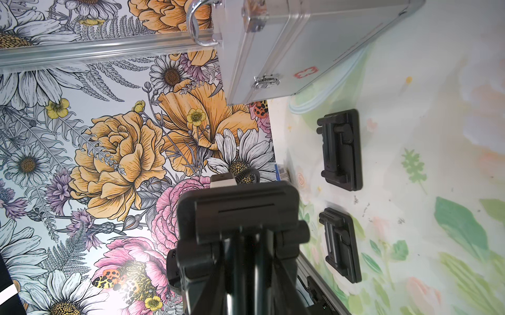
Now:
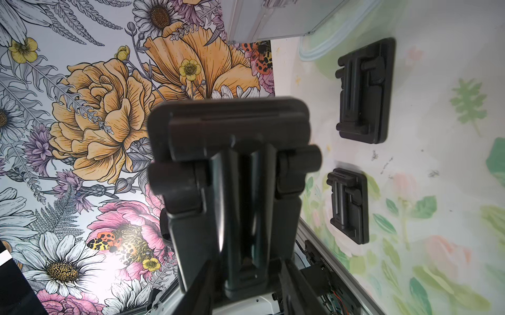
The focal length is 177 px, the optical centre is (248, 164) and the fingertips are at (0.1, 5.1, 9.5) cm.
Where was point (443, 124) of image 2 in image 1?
[400, 180]
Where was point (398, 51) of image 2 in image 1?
[360, 120]
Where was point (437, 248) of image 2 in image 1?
[415, 289]
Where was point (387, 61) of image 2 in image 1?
[353, 127]
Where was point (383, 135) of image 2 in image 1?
[358, 184]
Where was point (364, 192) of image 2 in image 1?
[351, 233]
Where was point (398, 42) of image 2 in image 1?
[360, 113]
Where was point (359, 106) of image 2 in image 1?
[336, 159]
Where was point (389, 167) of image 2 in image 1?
[368, 211]
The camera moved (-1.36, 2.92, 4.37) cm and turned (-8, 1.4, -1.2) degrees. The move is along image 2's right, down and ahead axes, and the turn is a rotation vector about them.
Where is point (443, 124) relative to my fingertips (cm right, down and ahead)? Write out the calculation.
Same point in image 1: (400, 180)
Lens distortion: small
Without the rotation = (400, 180) rotated by (8, -1.4, 1.2) degrees = (392, 158)
Parallax in x = 392 - 443 = -51 px
Pixels from centre = 392 - 248 = 144 px
Depth = (focal length · move right - pixels from centre · move ahead) / parallax = (177 · (-1.36) - 144 · 4.37) / (-51) = (-240.72 - 629.28) / (-51) = -870 / (-51) = 17.1 cm
Right of the camera ≈ 19.0 cm
Down from the camera ≈ -3.7 cm
From the fingertips = (right, down, depth) - fingertips = (19.0, -3.7, 17.1) - (0.1, 5.1, 9.5) = (18.9, -8.8, 7.6) cm
Would closing now pinch that exact spot? no
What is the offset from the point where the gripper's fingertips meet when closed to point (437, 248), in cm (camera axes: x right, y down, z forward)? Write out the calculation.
Same point in image 1: (415, 289)
Lens distortion: small
Without the rotation = (415, 289) rotated by (8, -1.4, 1.2) degrees = (392, 256)
Parallax in x = 392 - 437 = -45 px
Pixels from centre = 392 - 248 = 144 px
Depth = (focal length · move right - pixels from centre · move ahead) / parallax = (177 · (-1.36) - 144 · 4.37) / (-45) = (-240.72 - 629.28) / (-45) = -870 / (-45) = 19.3 cm
Right of the camera ≈ 20.8 cm
Down from the camera ≈ 8.5 cm
From the fingertips = (right, down, depth) - fingertips = (20.8, 8.5, 19.3) - (0.1, 5.1, 9.5) = (20.7, 3.4, 9.8) cm
Would closing now pinch that exact spot? no
